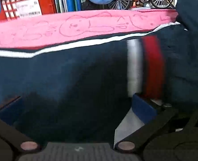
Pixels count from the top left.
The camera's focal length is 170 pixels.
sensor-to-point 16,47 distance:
23cm
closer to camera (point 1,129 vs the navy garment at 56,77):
Point 1,129
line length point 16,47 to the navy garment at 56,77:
10cm
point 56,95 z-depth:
16cm
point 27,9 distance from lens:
31cm
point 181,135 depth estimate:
7cm
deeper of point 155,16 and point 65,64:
Point 155,16
